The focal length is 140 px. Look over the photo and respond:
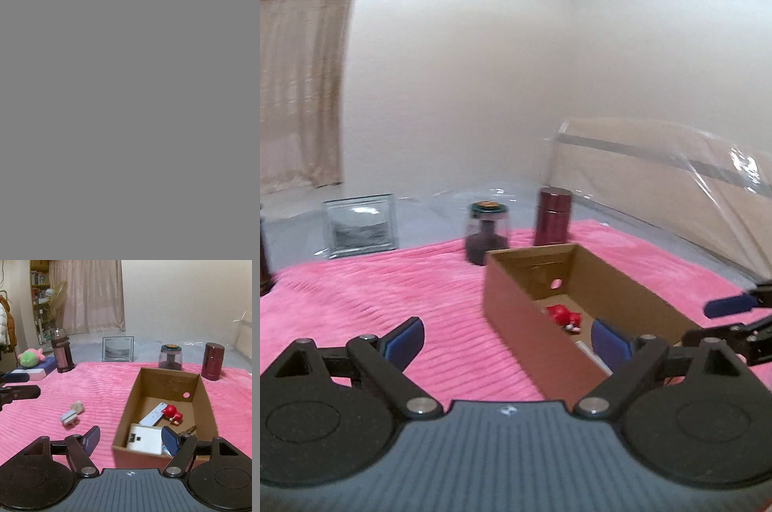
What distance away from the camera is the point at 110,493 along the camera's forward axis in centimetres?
4.1

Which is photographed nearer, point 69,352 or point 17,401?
point 17,401

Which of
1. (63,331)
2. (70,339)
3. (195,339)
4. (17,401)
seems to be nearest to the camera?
(17,401)

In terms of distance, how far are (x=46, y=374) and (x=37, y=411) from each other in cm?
39.5

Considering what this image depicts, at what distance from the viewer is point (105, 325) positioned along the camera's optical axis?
2169 mm

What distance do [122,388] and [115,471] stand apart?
60.8 centimetres

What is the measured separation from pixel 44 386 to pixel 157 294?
1.25m

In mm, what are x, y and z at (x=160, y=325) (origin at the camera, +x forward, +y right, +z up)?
(1340, 335, 607)

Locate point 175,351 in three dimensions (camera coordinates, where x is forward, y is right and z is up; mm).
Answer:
(664, 235, 168)

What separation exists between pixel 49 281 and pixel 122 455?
112.55 inches

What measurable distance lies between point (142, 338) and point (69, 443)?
1.47 meters

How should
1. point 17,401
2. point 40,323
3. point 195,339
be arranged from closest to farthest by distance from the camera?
1. point 17,401
2. point 195,339
3. point 40,323

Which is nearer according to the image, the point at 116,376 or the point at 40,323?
the point at 116,376

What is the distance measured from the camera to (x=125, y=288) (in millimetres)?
1200

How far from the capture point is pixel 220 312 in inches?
43.83

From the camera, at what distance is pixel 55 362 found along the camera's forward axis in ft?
3.21

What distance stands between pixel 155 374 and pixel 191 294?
117.5 centimetres

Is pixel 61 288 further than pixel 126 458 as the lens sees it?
Yes

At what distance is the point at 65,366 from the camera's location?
0.90 m

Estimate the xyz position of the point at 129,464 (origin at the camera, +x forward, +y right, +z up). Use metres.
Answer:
(0.265, 0.006, -0.160)

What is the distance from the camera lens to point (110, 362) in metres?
0.93

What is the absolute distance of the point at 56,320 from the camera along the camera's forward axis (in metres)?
2.19

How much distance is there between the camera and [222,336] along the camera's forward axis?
4.052 feet
